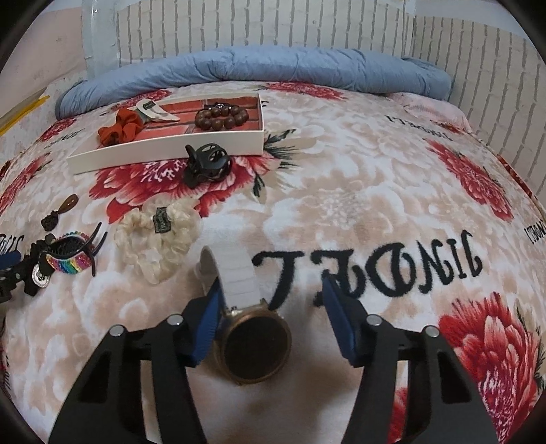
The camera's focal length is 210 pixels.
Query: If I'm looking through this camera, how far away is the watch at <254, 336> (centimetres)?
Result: 9.4 centimetres
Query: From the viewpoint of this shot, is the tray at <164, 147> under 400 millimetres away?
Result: yes
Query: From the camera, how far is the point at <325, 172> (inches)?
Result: 9.5 inches
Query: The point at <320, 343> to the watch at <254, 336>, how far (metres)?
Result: 0.046 metres
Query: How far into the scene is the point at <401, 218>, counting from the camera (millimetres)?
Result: 189 millimetres
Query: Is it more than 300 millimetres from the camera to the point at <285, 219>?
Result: no
